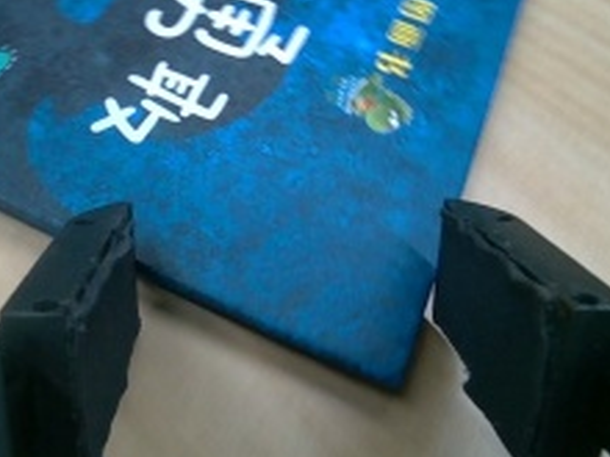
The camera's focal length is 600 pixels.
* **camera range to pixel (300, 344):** 9.8 cm.
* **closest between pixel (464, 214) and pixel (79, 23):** Pixel (464, 214).
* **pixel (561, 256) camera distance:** 7.6 cm.
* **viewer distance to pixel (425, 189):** 10.7 cm.
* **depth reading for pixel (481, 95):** 13.4 cm.
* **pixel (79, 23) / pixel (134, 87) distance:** 2.3 cm.
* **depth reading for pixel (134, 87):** 11.1 cm.
